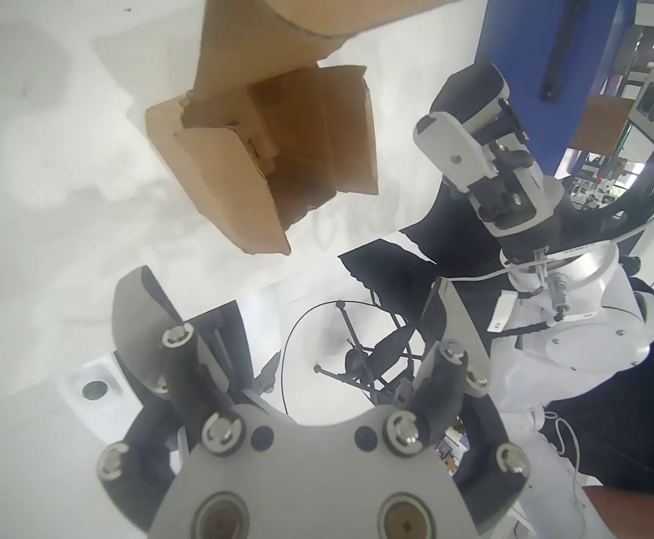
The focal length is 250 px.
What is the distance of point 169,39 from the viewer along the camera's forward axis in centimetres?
13.8

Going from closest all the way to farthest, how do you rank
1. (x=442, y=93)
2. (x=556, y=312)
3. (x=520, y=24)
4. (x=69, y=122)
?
(x=69, y=122)
(x=556, y=312)
(x=442, y=93)
(x=520, y=24)

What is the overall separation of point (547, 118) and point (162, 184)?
525 millimetres

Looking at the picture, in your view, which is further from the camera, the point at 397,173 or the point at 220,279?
the point at 397,173

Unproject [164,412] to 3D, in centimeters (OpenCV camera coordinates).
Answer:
(-4.9, 4.6, 7.6)

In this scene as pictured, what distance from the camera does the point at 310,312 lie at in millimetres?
1564

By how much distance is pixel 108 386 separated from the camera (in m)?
0.533

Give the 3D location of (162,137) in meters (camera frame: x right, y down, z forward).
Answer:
(-0.090, -0.077, 0.136)

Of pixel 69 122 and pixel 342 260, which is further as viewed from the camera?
pixel 342 260

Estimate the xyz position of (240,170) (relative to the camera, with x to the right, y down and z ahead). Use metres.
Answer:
(-0.032, -0.041, 0.101)

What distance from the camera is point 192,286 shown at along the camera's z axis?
0.226 metres

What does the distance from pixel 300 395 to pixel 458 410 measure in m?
2.141

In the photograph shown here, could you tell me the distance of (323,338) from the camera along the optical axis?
1.796 metres

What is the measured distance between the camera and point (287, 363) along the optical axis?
165.4 centimetres

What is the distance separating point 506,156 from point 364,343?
2291 millimetres

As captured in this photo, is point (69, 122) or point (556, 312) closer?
point (69, 122)

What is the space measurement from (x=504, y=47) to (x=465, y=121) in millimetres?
306

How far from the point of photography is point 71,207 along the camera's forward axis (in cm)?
14.6

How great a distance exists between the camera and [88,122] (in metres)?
0.133

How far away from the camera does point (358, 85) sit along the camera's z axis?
122 mm

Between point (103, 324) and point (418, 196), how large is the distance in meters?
0.449

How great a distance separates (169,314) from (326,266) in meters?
1.372

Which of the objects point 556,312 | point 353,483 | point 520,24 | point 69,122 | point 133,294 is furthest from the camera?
point 520,24
